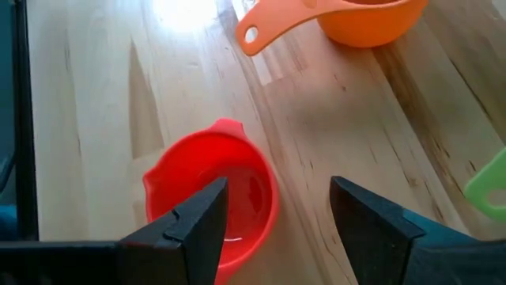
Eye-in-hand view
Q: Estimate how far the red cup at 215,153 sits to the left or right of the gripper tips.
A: 4.0 cm to the left
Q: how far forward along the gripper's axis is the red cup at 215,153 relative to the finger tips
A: roughly 6.5 cm
